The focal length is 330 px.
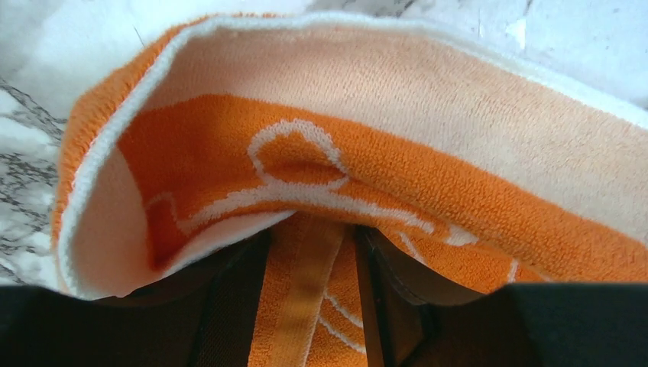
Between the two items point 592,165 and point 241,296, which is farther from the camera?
point 592,165

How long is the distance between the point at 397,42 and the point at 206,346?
107mm

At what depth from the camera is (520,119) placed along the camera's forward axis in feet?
0.397

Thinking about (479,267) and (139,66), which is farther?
(479,267)

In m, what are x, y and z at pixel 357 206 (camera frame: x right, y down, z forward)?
(0.011, 0.007, 0.125)

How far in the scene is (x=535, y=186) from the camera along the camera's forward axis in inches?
4.82

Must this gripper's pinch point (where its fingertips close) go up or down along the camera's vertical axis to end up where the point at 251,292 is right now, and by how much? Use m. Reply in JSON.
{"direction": "down", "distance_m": 0.018}

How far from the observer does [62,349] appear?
0.126 feet

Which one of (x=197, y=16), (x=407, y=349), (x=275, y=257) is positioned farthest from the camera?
(x=275, y=257)

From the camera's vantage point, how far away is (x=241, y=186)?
122 millimetres

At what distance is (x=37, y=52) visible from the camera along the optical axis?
128 millimetres

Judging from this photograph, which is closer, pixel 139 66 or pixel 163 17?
pixel 139 66

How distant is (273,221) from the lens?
124mm

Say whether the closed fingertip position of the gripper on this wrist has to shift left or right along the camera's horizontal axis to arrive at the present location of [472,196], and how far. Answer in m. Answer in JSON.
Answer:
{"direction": "right", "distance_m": 0.059}

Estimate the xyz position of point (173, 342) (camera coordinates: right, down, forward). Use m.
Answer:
(-0.027, 0.028, 0.058)

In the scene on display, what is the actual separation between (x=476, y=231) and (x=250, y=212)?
84 mm

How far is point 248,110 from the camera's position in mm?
117

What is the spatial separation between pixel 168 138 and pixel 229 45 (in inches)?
1.50

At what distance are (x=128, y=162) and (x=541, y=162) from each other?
146 millimetres

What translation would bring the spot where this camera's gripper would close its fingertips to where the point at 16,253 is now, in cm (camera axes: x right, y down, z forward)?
(-14.0, 1.3, 0.7)

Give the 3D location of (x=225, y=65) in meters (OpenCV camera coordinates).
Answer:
(-0.034, -0.041, 0.110)

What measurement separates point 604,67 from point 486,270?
0.095 metres

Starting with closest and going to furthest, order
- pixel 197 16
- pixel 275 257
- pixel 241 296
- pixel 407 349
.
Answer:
pixel 407 349 → pixel 241 296 → pixel 197 16 → pixel 275 257

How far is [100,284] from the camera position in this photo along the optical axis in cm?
10.4

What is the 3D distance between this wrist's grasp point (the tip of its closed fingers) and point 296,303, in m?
0.035

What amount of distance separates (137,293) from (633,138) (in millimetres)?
171

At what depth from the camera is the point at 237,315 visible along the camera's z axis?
98 mm
